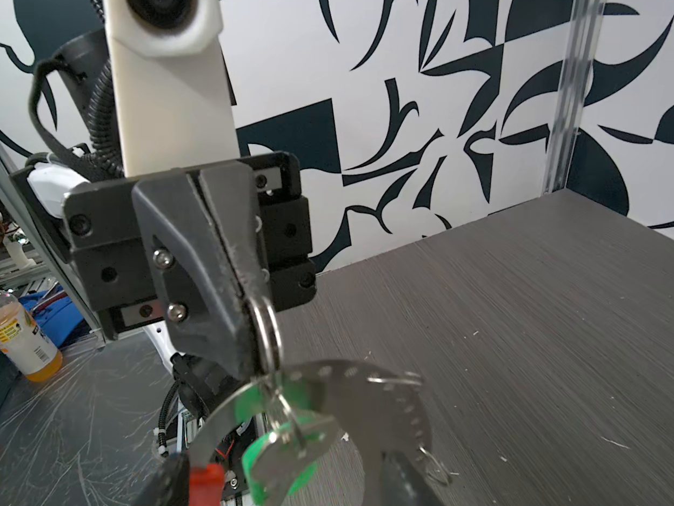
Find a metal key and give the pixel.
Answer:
(280, 473)

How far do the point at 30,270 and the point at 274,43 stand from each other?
89.3 centimetres

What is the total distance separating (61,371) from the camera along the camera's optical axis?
2.009ft

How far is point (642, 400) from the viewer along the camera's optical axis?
47.4 cm

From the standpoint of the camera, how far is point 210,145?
0.158 m

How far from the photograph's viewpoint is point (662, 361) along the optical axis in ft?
1.673

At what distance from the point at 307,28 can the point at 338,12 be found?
5.4 cm

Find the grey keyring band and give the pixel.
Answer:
(407, 411)

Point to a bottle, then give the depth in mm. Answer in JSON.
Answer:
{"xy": [17, 337], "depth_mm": 549}

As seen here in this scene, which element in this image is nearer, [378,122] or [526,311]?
[526,311]

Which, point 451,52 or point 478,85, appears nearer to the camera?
point 451,52

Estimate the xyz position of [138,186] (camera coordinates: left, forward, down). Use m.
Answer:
(0.071, 0.121, -0.022)

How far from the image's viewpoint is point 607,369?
1.669 ft

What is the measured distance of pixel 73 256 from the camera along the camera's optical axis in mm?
126

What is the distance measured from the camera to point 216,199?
12.2cm

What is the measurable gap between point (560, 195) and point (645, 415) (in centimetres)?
48.4

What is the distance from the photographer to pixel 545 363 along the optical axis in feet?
1.724

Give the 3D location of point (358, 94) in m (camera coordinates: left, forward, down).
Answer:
(-0.032, 0.667, -0.265)

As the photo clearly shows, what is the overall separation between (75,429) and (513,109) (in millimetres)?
962

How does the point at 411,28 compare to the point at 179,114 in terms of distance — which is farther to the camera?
the point at 411,28
